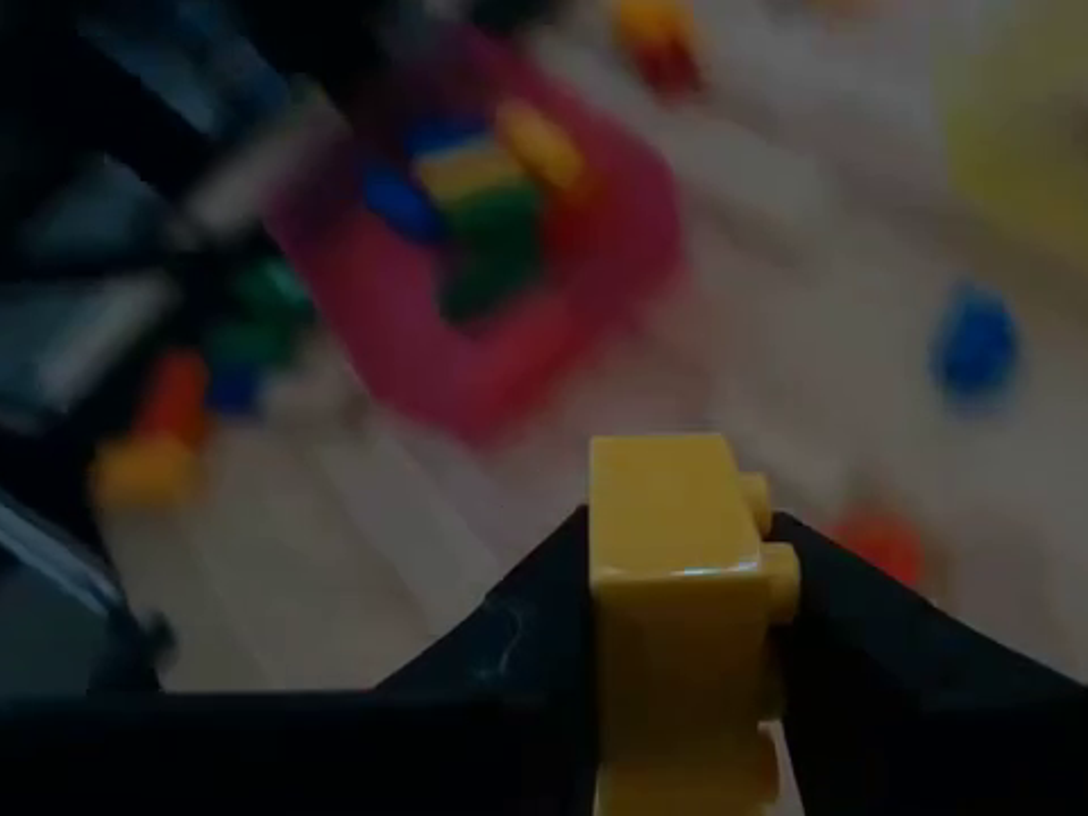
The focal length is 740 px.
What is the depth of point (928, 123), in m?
0.387
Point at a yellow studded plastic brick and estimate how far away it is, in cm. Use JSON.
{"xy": [694, 585], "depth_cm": 7.7}
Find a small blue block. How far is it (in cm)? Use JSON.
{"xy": [978, 347], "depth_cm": 29.1}
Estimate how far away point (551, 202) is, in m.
0.440
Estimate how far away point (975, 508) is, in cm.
29.7
